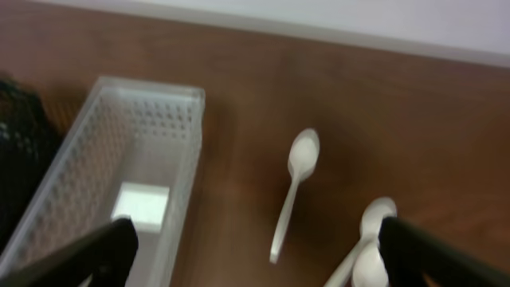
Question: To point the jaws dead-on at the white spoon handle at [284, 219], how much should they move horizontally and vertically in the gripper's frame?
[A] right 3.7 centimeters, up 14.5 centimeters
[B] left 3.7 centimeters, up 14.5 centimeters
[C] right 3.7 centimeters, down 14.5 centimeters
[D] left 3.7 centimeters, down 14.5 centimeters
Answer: C

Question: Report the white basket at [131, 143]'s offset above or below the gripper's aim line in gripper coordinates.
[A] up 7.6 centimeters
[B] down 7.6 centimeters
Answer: B

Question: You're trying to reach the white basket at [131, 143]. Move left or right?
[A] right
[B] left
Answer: B

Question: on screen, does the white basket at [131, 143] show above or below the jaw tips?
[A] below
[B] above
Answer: B

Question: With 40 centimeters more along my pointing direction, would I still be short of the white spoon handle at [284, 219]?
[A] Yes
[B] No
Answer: B

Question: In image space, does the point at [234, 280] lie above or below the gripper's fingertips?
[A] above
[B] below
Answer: B

